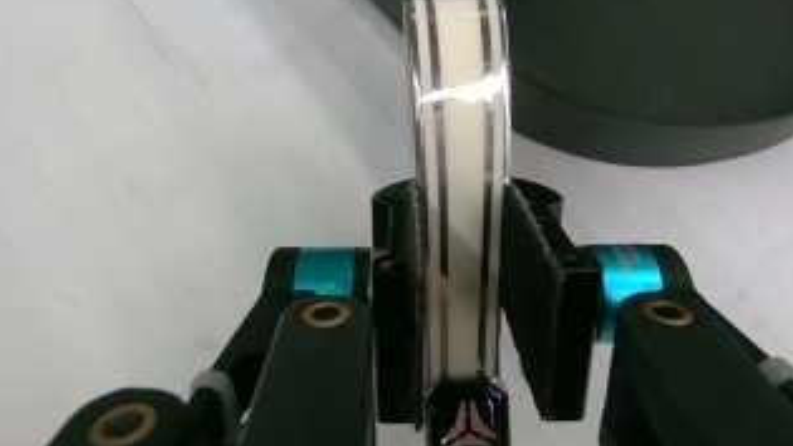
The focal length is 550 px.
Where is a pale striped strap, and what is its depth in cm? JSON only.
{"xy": [454, 23], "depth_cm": 9.0}
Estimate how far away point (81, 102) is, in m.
0.167
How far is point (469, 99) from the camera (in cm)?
9.1
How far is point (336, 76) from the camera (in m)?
0.162
